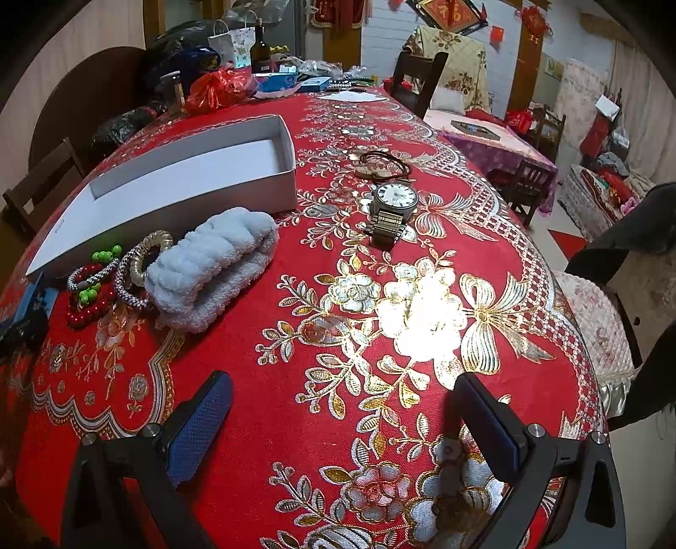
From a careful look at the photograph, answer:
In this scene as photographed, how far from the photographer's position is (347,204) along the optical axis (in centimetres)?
20.0

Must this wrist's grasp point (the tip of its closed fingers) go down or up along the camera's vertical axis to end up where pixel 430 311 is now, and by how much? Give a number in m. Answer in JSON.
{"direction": "up", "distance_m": 0.031}

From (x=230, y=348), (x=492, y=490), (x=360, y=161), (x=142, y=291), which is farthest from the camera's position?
(x=360, y=161)

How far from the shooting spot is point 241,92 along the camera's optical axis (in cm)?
52.6

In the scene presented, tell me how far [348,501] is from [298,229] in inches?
6.64

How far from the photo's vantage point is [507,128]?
5.639 feet

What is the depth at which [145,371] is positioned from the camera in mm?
113

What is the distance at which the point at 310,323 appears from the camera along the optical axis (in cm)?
13.5

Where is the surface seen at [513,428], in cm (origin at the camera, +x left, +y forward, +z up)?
(-5.6, 6.4, -4.1)

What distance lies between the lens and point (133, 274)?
0.134 meters

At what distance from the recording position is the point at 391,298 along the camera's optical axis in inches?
5.71

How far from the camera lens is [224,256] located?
0.120 metres

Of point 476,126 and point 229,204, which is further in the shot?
point 476,126

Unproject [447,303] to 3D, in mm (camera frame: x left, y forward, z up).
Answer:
(-62, 143, -2)

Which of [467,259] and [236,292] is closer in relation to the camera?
[236,292]

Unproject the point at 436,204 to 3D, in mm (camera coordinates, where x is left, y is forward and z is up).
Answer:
(-84, 206, 84)

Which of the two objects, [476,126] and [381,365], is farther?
[476,126]

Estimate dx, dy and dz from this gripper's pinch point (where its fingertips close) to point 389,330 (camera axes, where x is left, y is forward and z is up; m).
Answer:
(-0.024, 0.003, 0.021)

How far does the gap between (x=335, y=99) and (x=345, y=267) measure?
588 mm

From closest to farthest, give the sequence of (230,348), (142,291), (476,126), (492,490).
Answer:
(492,490) < (230,348) < (142,291) < (476,126)

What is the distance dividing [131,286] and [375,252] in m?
0.176

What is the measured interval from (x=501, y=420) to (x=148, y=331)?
0.185 metres

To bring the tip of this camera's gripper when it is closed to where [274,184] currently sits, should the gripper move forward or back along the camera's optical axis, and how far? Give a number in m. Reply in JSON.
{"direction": "forward", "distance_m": 0.041}

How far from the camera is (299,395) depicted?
0.112m

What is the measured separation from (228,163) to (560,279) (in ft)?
2.653

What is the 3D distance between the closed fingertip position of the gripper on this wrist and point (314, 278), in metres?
0.058

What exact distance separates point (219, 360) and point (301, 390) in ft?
0.150
